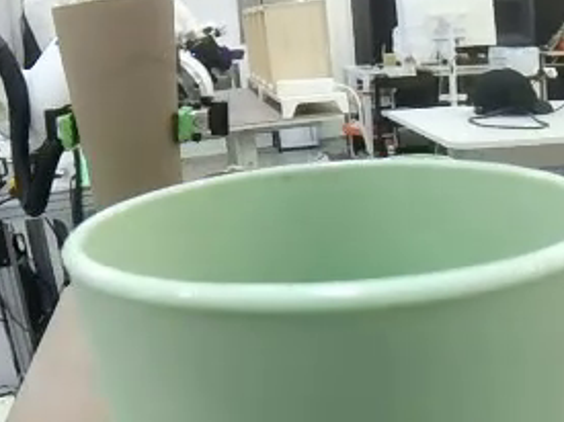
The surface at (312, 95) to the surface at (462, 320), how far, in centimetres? 235.5
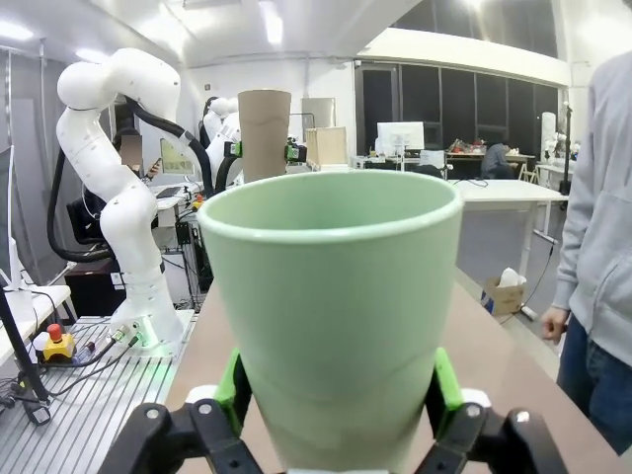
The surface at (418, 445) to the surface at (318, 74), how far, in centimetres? 614.4
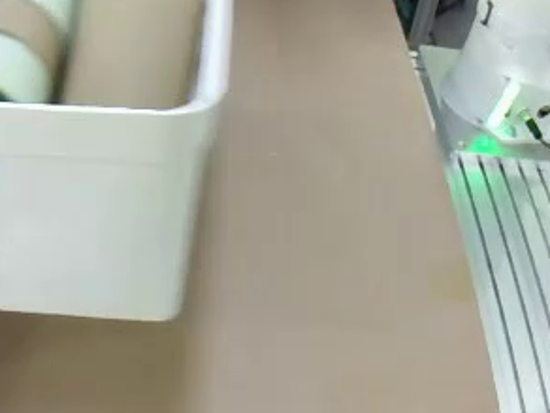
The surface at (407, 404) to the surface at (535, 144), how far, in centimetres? 56.5
